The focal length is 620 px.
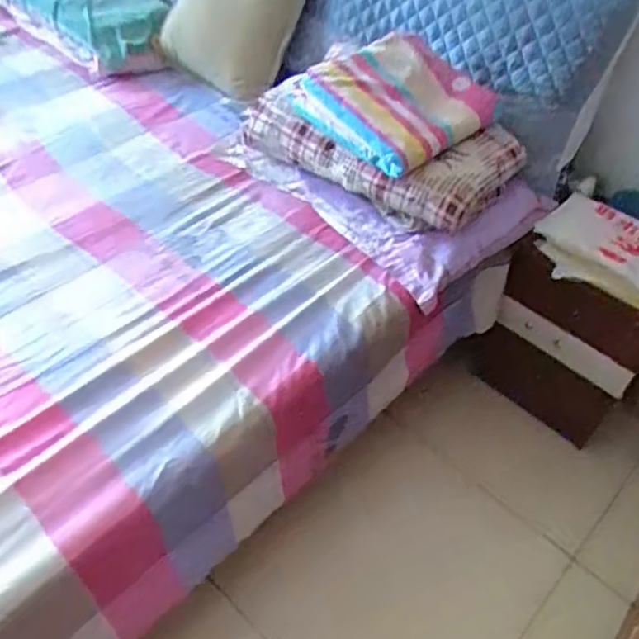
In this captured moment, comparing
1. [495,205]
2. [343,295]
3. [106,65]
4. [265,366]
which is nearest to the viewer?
[265,366]

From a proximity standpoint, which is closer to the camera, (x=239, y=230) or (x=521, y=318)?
(x=239, y=230)

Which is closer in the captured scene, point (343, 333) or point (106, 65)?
point (343, 333)

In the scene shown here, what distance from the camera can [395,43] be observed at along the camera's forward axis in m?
1.304

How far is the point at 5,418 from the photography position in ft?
2.984

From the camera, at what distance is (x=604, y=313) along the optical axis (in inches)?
54.90

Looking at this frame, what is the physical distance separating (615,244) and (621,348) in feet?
0.821

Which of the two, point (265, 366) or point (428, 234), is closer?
point (265, 366)

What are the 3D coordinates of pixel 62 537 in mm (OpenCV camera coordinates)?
(-349, 296, 848)

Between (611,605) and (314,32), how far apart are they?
159.7 centimetres

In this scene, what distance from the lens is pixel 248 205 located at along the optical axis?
1.326 m

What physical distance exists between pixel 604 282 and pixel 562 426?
385mm

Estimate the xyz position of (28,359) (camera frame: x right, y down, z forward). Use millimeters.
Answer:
(-456, 63, 979)

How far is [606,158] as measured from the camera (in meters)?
1.508

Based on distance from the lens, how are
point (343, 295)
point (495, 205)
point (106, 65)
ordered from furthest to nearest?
point (106, 65) > point (495, 205) > point (343, 295)

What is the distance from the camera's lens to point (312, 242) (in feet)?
4.281

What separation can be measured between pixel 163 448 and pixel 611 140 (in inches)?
48.78

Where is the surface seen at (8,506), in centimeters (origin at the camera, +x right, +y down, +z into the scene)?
(-42.1, 25.3, 84.5)

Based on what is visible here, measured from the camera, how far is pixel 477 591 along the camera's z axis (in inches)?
58.36

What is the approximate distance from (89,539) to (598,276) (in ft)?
3.648

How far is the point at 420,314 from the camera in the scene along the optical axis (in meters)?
1.260

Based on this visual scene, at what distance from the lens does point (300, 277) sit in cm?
123.6

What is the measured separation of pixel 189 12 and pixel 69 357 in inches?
42.82
